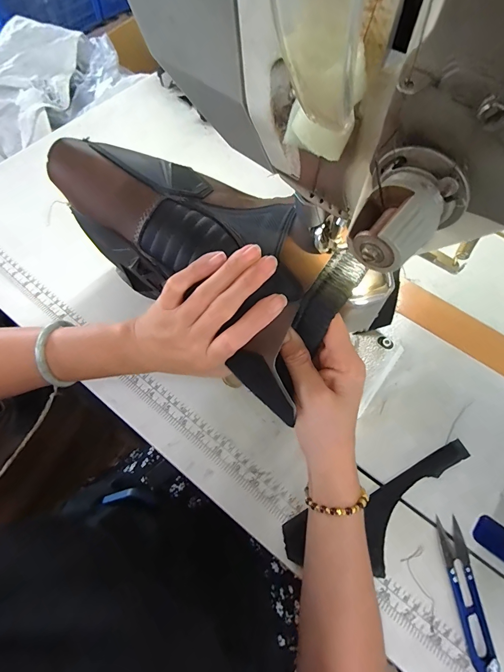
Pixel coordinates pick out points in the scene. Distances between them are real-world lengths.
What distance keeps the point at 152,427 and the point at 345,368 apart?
0.243 metres

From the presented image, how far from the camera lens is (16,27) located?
0.869 metres

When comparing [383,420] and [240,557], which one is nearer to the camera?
[383,420]

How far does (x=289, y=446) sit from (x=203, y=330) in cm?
20.0

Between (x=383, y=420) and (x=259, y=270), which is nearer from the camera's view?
(x=259, y=270)

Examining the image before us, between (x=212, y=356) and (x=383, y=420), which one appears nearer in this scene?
(x=212, y=356)

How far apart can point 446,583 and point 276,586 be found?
0.241 metres

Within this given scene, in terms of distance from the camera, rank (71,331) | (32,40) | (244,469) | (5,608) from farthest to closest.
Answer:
(32,40), (244,469), (71,331), (5,608)

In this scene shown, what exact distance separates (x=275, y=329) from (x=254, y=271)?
41 millimetres

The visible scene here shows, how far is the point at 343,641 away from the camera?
0.241m

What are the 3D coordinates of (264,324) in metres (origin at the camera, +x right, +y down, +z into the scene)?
(0.009, -0.008, 0.228)

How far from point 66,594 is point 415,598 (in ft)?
0.981

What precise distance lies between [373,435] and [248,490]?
148mm

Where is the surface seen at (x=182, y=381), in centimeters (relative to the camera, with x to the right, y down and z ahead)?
(-8.4, 5.5, 41.0)

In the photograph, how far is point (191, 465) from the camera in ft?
1.201

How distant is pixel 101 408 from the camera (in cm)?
67.7

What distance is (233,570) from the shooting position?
0.471m

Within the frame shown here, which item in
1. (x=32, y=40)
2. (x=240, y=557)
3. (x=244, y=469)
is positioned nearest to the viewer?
(x=244, y=469)

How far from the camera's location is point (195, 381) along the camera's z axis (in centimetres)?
40.9

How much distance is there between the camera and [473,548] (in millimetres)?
336

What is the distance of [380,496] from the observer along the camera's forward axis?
354mm

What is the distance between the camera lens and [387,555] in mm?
336

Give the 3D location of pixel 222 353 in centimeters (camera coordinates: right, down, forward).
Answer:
(-2.1, 1.2, 23.8)
